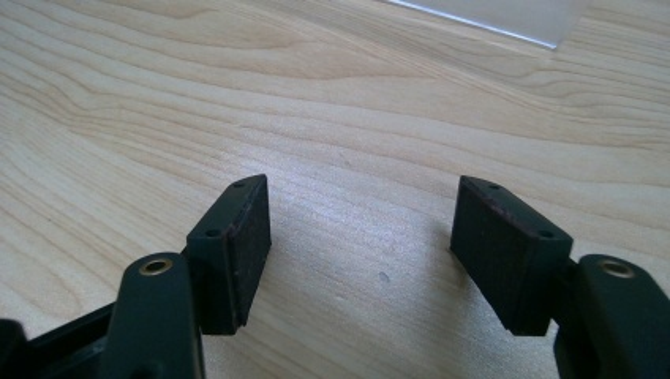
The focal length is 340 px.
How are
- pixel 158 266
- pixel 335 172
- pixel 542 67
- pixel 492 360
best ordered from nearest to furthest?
pixel 158 266 → pixel 492 360 → pixel 335 172 → pixel 542 67

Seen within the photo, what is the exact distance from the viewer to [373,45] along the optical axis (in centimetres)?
15.3

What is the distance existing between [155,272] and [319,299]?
1.92 inches

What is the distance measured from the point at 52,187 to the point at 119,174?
22 millimetres

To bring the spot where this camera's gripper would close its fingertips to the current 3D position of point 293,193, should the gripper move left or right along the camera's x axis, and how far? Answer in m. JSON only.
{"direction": "left", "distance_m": 0.023}

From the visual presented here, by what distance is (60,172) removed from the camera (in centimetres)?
11.9

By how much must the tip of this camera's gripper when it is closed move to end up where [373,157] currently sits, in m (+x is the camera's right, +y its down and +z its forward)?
(0.005, -0.018, 0.011)

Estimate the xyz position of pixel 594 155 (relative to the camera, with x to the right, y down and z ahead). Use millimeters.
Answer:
(94, -12, 123)

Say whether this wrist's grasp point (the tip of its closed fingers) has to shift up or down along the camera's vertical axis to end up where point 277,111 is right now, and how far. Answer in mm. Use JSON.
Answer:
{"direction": "up", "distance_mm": 37}

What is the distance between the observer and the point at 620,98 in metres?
0.137

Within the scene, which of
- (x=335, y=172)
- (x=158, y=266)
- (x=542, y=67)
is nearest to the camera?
(x=158, y=266)

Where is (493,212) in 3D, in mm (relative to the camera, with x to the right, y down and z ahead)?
(34, 5, 74)

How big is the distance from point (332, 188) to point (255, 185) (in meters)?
0.035

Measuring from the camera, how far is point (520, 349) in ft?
0.301

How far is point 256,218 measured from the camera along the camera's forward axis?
0.273 feet

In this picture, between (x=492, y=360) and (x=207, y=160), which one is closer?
(x=492, y=360)

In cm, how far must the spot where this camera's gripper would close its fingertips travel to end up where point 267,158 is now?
3.8

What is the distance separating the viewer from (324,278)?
3.99 inches

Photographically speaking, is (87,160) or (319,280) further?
(87,160)

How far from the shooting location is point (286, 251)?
0.105m

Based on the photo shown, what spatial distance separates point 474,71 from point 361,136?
6.0 cm

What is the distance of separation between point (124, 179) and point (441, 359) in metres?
0.116

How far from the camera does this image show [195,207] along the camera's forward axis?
113 mm

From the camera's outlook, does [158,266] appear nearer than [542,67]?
Yes

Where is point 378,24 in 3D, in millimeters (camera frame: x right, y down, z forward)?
(21, -77, 160)

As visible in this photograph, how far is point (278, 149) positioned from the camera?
0.125 metres

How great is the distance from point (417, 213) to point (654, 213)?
78 mm
